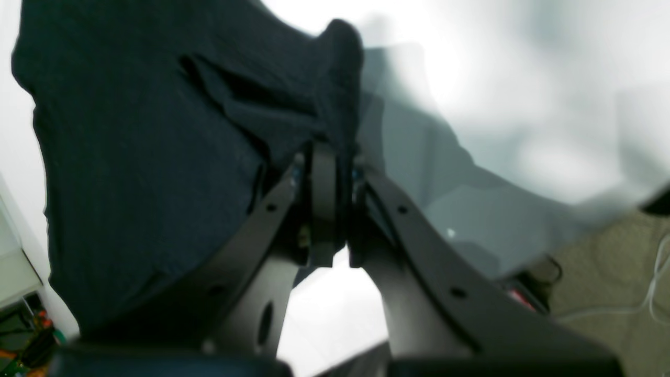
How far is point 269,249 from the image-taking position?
7.0cm

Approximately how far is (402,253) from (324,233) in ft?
0.11

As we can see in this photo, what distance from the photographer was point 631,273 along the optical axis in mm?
697

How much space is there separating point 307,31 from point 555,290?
970 mm

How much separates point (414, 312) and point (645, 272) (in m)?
0.97

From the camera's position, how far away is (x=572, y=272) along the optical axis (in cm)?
76.1

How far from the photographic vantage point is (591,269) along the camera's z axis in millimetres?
737

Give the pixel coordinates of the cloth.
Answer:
[157, 146]

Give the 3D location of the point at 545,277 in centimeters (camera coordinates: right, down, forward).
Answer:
(58.5, 24.7, 79.6)

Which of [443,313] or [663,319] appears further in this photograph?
[663,319]

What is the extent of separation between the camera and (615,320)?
0.75 metres

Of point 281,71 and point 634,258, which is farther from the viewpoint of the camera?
point 634,258

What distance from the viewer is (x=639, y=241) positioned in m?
0.67

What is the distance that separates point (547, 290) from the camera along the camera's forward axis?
80.4cm

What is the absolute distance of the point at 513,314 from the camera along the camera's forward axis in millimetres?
53

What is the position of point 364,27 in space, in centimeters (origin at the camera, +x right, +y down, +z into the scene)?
(1.5, -8.5, 15.0)

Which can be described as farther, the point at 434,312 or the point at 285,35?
the point at 285,35

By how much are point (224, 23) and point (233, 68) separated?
0.03 meters
